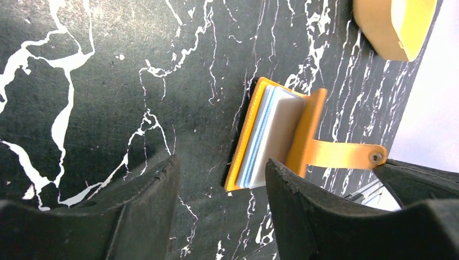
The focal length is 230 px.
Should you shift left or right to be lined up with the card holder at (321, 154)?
Right
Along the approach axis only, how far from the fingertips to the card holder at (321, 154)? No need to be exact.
0.03 m
